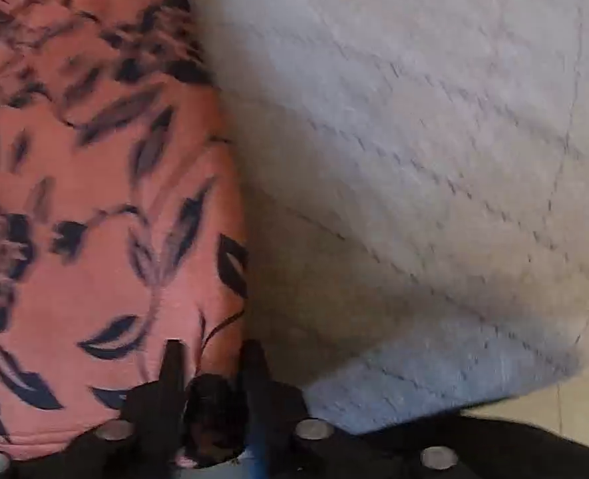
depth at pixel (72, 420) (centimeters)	13
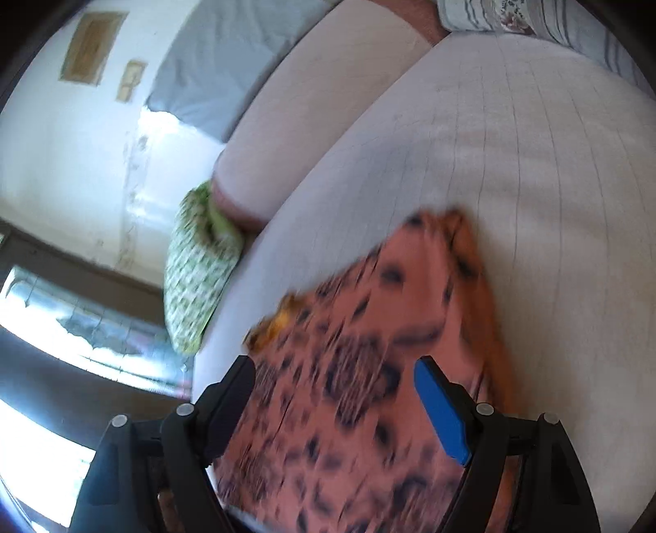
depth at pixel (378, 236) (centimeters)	28
